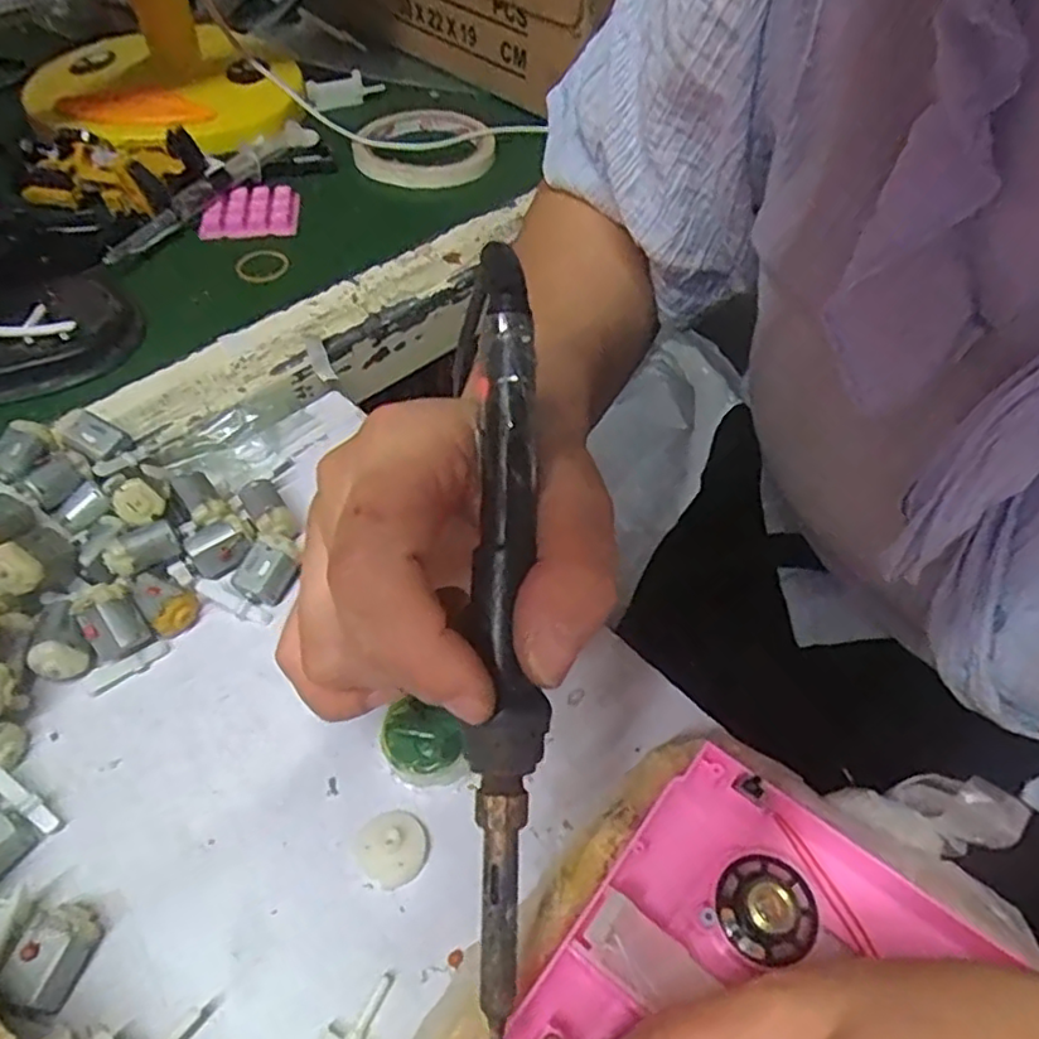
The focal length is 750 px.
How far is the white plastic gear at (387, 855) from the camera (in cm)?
25.5
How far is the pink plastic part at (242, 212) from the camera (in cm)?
47.8
